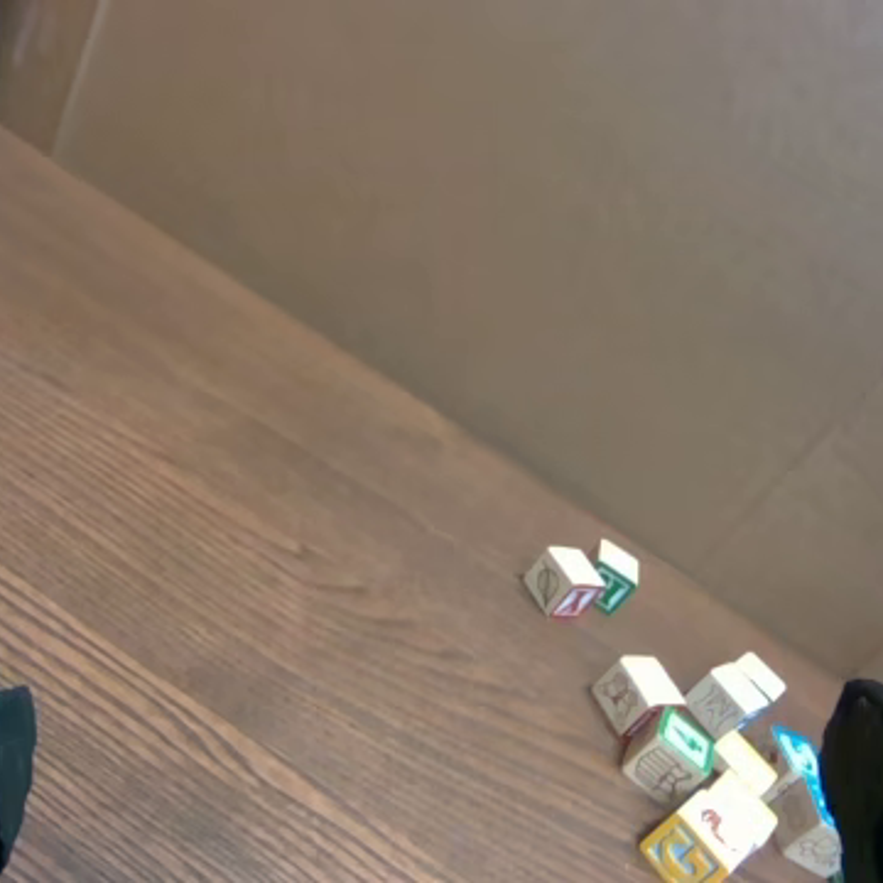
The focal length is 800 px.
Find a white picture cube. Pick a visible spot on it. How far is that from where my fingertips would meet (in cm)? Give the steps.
Where the fingertips would meet: at (389, 725), depth: about 9.5 cm
White picture cube: at (636, 690), depth: about 41.1 cm
Ahead = object depth - fingertip depth = 41.1 - 9.5 = 31.6 cm
Right of the fingertips: about 12.5 cm
Down from the fingertips: about 9.4 cm
Distance = sqrt(ahead^2 + right^2 + down^2) = sqrt(31.6^2 + 12.5^2 + 9.4^2) = 35.3 cm
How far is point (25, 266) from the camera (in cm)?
49.1
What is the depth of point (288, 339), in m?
0.601
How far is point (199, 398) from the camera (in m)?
0.470
